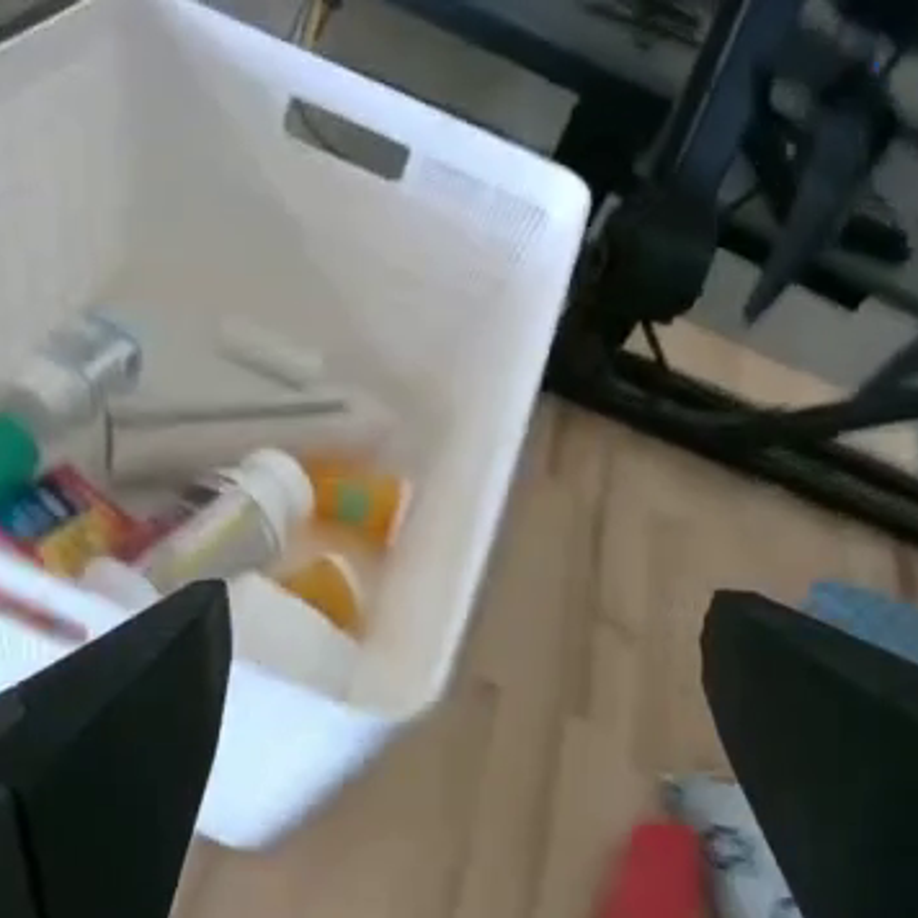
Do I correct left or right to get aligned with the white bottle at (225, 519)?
left

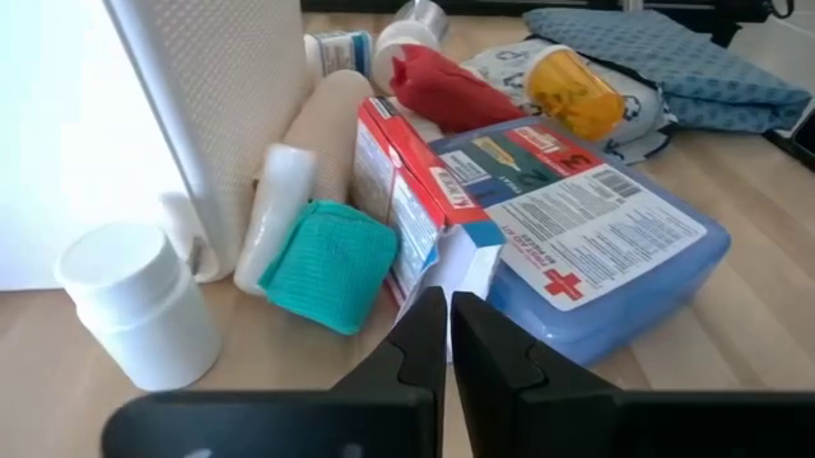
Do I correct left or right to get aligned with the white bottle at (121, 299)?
left

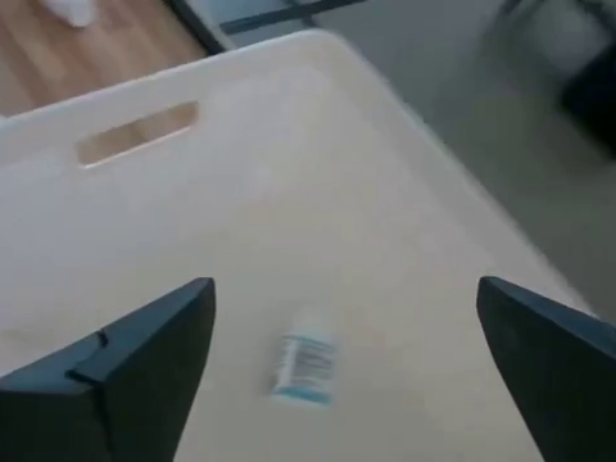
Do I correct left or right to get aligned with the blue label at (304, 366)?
left

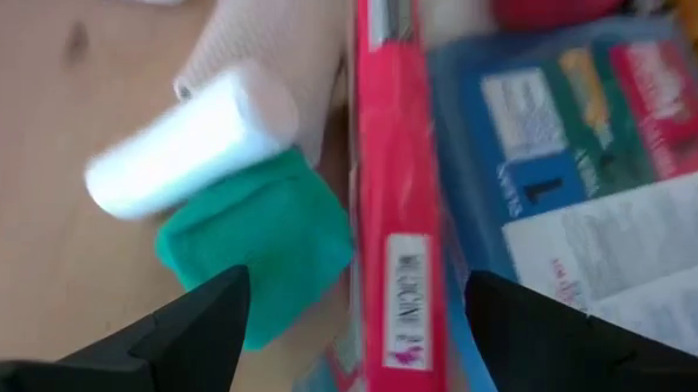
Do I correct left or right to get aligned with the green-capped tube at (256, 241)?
left

